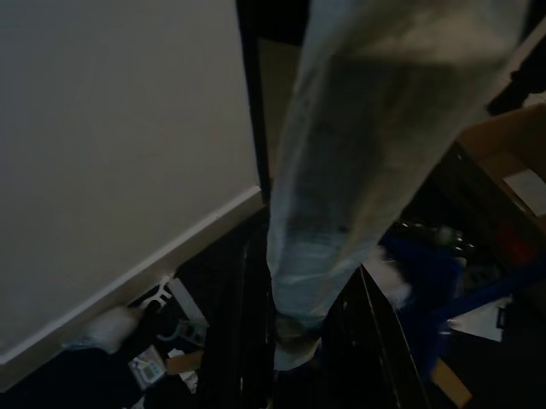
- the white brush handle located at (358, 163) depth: 0.05m
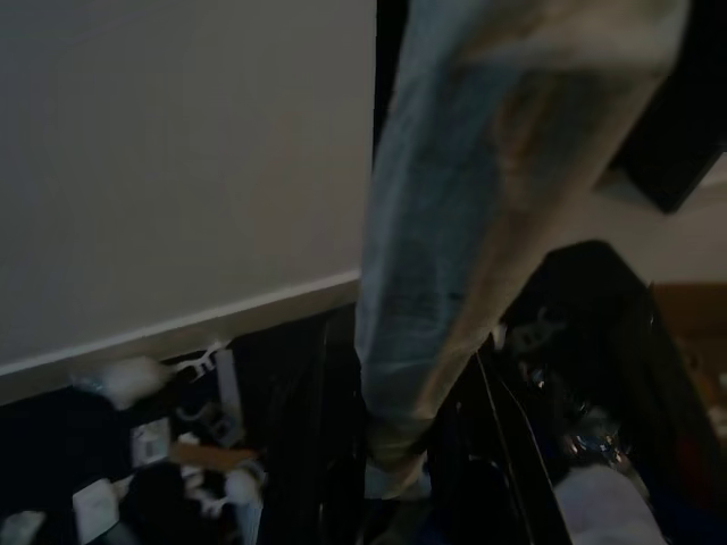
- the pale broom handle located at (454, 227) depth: 0.05m
